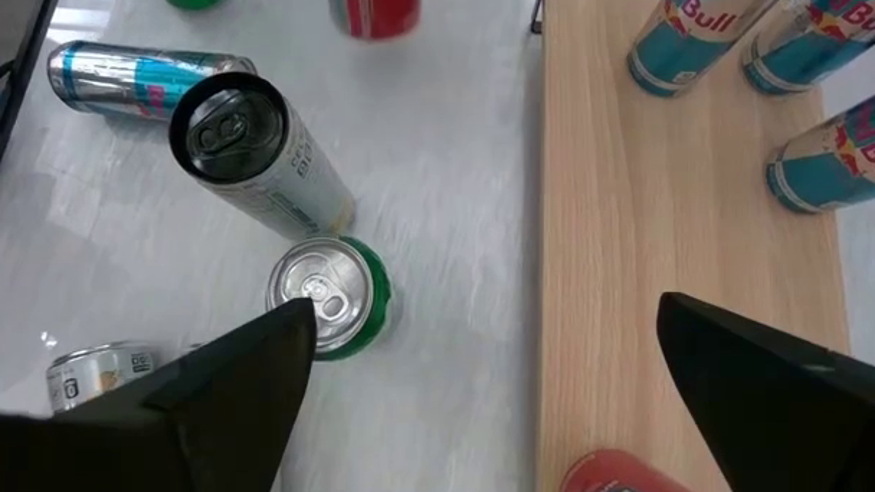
Looking at the image, how far left or right of the fingertips is the wooden board at (665,222)?
Roughly 14.1 centimeters to the right for the wooden board at (665,222).

The green soda can at (330,272), left or right of the fingertips, and how much?
From here, 6.7 centimeters to the left.

is the red soda can at (374,10) more right than the gripper fingers
True or false?
false

would 8.2 centimeters of forward travel leave the gripper short of the wooden board at (665,222)
True or false?
true

if the hand moves 7 centimeters straight ahead, does it still fall short of the green soda can at (330,272)
True or false?
true

